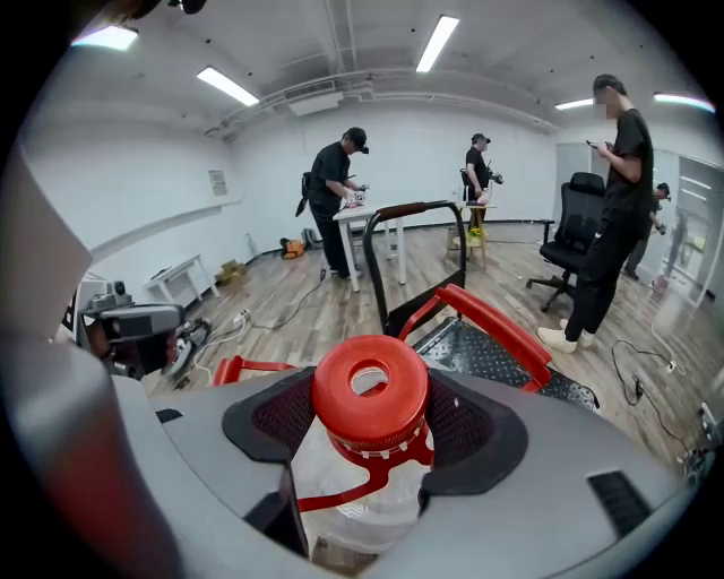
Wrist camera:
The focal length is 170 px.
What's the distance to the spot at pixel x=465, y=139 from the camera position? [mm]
2676
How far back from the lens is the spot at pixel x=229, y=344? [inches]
48.9
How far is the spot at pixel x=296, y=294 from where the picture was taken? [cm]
185.1
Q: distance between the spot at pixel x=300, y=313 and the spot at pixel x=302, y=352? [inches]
19.2
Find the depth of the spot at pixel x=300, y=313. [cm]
151.6
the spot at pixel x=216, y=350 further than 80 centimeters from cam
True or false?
True.
